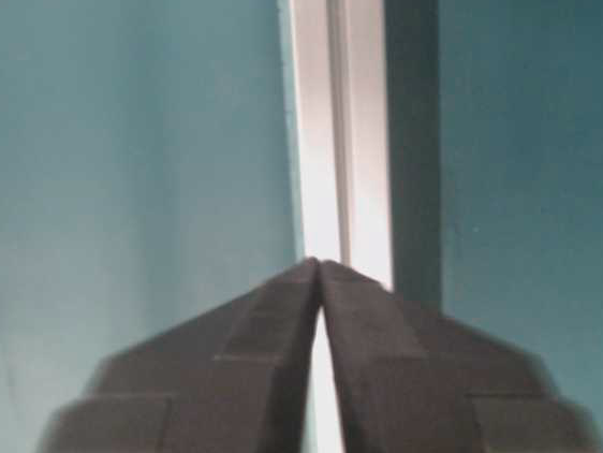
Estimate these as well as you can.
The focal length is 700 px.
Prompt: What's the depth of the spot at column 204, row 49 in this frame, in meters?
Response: 0.280 m

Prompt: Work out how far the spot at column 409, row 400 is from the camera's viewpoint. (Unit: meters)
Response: 0.079 m

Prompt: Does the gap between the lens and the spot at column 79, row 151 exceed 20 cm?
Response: yep

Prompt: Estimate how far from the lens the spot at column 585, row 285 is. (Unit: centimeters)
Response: 29.3 cm

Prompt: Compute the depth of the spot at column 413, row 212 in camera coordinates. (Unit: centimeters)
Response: 29.4 cm

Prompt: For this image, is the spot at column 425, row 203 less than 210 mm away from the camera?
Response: nope

